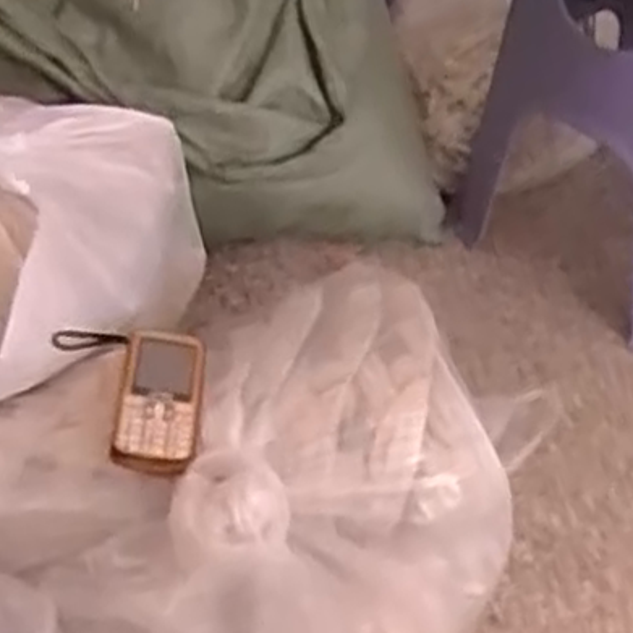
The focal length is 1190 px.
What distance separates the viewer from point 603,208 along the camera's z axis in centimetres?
146.1

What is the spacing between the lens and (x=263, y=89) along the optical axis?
117.3 centimetres

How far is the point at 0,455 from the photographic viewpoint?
0.85 metres

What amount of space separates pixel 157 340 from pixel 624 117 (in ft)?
1.82

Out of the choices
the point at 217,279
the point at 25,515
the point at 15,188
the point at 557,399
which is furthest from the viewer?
the point at 217,279

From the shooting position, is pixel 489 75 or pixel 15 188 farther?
pixel 489 75

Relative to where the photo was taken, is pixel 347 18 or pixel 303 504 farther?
pixel 347 18

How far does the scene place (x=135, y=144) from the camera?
35.64 inches

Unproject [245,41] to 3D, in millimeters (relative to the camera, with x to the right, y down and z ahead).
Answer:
(-70, -268, 1153)

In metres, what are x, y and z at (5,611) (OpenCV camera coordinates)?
(-0.179, 0.169, 0.720)

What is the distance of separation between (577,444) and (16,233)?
555 mm

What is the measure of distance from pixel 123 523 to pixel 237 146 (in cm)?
50.7

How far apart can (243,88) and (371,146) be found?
0.18 m

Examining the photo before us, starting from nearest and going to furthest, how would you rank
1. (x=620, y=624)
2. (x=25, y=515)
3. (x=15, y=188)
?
1. (x=25, y=515)
2. (x=15, y=188)
3. (x=620, y=624)

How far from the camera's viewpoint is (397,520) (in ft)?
2.78

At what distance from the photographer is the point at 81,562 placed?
79.0 centimetres

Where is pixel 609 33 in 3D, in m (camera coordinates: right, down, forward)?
(0.331, -0.320, 1.305)

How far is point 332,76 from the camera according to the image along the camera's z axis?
118.0cm

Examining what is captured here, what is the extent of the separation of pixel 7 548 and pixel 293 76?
56.3 centimetres

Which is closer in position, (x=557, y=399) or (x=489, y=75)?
(x=557, y=399)

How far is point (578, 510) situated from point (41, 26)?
692 millimetres

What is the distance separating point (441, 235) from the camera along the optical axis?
1327mm

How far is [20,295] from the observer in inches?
33.84
